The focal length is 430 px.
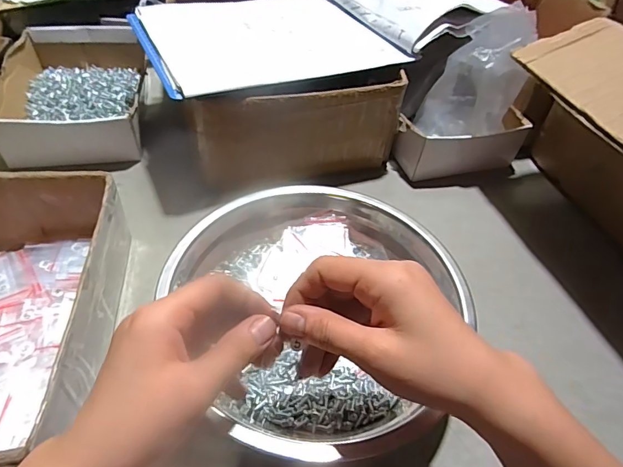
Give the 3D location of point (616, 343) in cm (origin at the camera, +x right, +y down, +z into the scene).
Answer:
(29.7, 10.7, 41.8)

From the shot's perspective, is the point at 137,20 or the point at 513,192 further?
the point at 513,192

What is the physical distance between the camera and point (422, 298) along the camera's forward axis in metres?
0.233

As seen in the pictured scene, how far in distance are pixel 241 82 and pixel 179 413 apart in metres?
0.326

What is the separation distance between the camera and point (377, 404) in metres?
0.331

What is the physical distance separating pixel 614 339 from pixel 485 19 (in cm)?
38.9

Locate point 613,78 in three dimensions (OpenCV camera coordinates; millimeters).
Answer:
(302, -155, 431)

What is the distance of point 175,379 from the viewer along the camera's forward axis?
0.708 feet

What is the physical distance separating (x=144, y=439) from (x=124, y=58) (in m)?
0.642

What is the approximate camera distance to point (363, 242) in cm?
42.8

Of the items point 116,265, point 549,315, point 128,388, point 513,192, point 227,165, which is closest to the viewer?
point 128,388

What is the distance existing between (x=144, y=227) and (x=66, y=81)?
0.971 feet

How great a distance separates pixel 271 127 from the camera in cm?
46.8

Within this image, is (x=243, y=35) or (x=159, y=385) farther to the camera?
(x=243, y=35)

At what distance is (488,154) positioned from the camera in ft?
1.823

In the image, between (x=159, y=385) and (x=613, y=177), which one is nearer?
(x=159, y=385)

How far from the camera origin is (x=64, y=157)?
1.624 ft

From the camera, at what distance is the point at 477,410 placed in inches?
8.71

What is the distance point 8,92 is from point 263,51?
340mm

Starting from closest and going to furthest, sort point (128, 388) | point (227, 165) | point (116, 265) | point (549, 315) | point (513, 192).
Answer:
point (128, 388) → point (116, 265) → point (549, 315) → point (227, 165) → point (513, 192)

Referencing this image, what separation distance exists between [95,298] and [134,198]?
0.632 feet

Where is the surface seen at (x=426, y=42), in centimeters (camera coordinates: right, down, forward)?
(13.5, -22.5, 50.6)

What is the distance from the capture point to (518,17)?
49.9 centimetres
